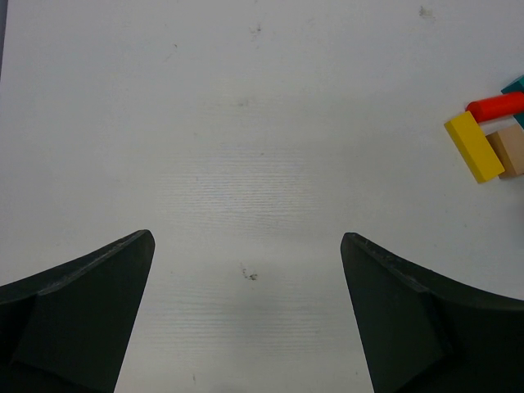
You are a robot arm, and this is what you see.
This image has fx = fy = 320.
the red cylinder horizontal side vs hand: right
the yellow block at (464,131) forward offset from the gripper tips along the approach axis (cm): 19
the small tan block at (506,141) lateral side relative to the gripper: right
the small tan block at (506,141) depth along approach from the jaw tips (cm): 17
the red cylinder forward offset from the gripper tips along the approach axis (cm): 21
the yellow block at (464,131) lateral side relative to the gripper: right
